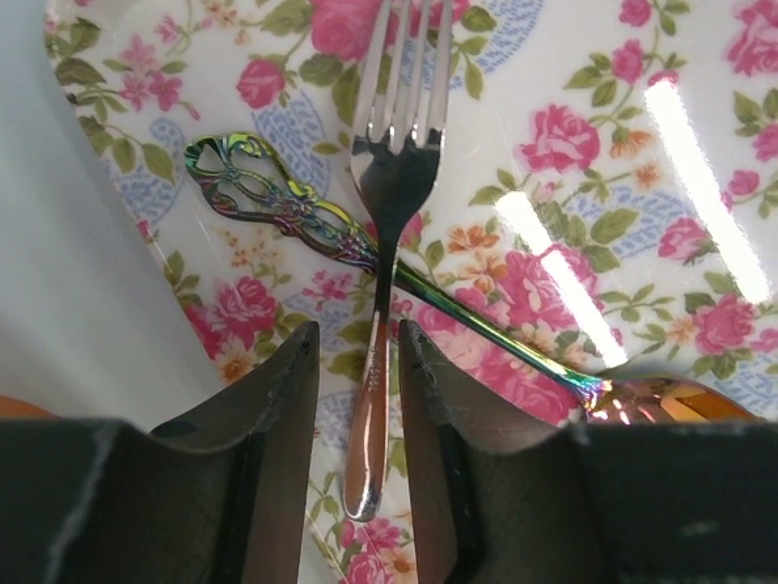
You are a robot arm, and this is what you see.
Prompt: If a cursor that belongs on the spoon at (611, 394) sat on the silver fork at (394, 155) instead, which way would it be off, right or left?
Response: left

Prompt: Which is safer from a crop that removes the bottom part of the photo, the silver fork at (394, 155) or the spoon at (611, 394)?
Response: the silver fork

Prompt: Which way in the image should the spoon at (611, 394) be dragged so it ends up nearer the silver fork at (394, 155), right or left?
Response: left

